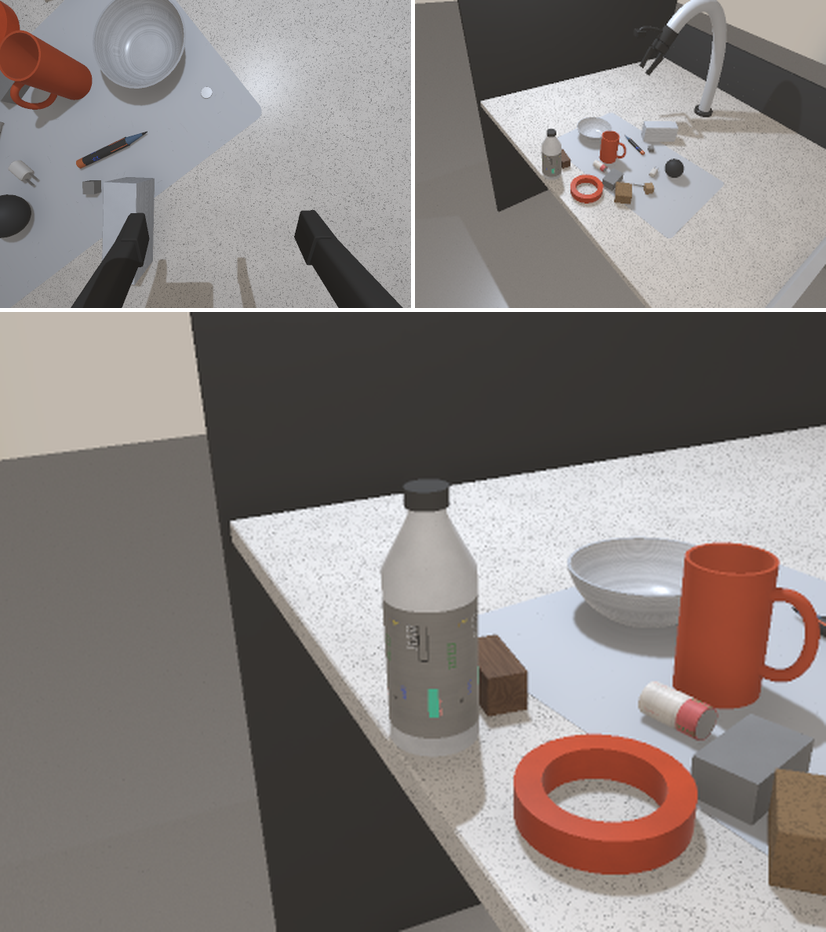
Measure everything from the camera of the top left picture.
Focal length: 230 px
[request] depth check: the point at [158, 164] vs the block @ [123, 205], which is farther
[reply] The point at [158, 164].
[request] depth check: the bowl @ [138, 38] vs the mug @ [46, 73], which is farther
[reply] The bowl.
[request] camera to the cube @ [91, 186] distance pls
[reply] 37.6 cm.
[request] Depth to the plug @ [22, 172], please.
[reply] 39.1 cm.
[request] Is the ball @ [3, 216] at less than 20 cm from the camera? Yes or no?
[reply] No.
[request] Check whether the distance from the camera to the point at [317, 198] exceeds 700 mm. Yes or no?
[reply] No.
